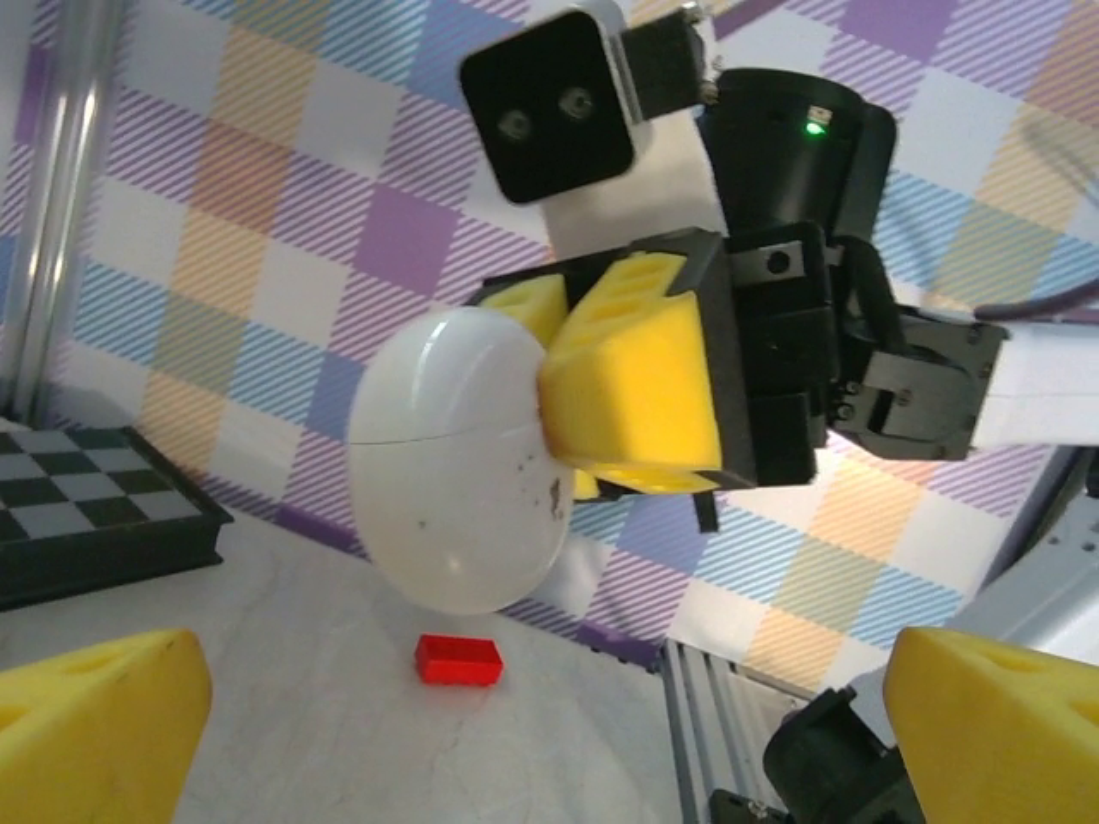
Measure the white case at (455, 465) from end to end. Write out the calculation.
Real size ≈ 4.6 cm
Edge pixels: (422, 317), (488, 612)
Size in pixels = √((488 - 422)² + (612 - 317)²) = 302 px
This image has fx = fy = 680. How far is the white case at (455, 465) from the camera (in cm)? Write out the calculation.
Distance from the camera = focal length × real size / size in pixels = 680 × 4.6 / 302 = 10.4 cm
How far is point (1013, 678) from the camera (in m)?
0.073
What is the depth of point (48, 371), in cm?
71.2
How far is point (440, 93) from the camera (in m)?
0.631
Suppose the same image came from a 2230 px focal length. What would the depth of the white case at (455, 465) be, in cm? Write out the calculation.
Distance from the camera = focal length × real size / size in pixels = 2230 × 4.6 / 302 = 34.0 cm
